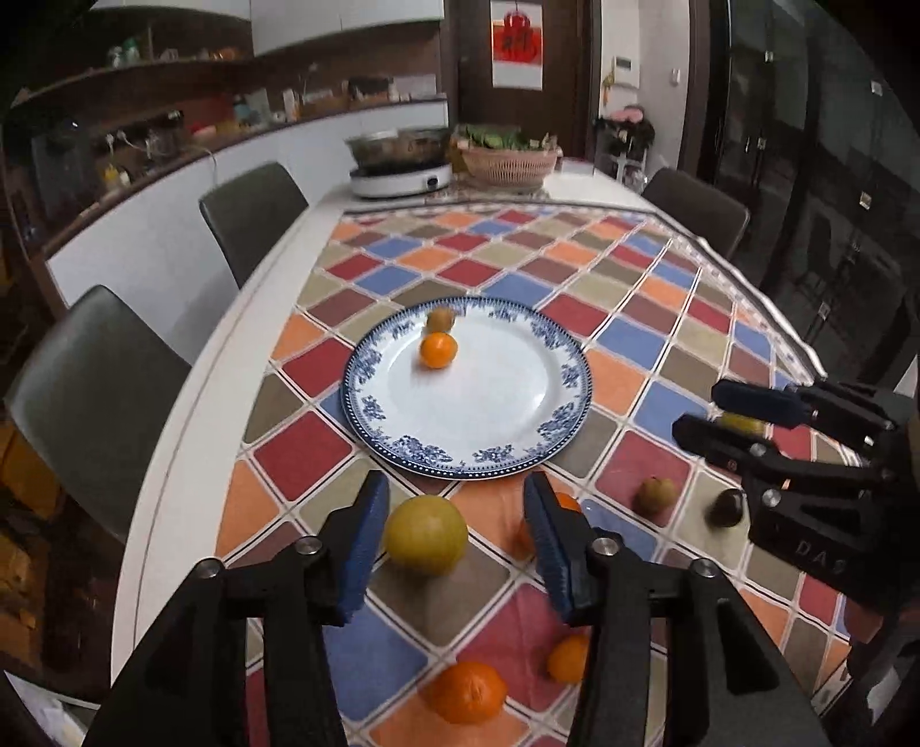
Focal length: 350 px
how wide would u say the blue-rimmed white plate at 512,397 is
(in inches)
8.5 in.
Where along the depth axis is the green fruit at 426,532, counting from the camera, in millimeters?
180 mm.
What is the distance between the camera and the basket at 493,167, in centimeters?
66.0 cm.
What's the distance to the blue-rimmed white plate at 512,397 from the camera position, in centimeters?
29.7 cm.
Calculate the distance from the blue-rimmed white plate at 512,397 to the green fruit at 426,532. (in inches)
6.0 in.
